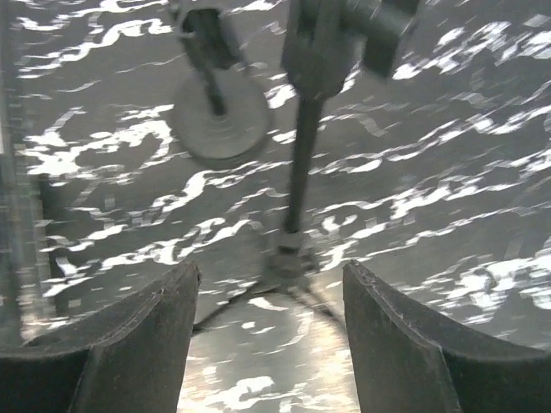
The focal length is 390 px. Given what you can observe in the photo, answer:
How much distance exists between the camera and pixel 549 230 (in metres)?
0.41

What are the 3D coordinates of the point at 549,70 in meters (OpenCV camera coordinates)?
(0.318, -0.158, 0.456)

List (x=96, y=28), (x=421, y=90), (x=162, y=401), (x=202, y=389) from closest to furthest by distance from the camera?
(x=162, y=401), (x=202, y=389), (x=421, y=90), (x=96, y=28)

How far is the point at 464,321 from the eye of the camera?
388 mm

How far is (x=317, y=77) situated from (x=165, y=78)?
38.1 centimetres

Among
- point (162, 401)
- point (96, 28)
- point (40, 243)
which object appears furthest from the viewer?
point (96, 28)

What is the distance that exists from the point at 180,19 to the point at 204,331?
281mm

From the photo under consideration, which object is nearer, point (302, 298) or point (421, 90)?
point (302, 298)

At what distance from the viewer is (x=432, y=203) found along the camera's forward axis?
1.374 ft

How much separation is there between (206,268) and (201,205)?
0.223ft

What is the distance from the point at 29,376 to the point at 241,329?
358 millimetres

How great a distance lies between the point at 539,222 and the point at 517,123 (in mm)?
114

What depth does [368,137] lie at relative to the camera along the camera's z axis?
43.9cm

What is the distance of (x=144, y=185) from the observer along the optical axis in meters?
0.43

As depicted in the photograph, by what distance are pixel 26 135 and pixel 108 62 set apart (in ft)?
0.42

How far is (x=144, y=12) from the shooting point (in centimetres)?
48.7

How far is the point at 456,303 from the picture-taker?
0.39 m

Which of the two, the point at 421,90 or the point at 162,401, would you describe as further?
the point at 421,90

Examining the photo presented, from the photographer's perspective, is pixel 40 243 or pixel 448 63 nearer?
pixel 40 243

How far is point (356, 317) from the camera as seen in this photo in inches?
4.79

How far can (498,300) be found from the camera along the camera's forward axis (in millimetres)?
392

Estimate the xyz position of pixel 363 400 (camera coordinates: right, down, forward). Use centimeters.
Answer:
(2.6, 5.6, 11.2)

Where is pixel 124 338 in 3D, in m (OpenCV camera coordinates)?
(-0.030, 0.026, 0.076)
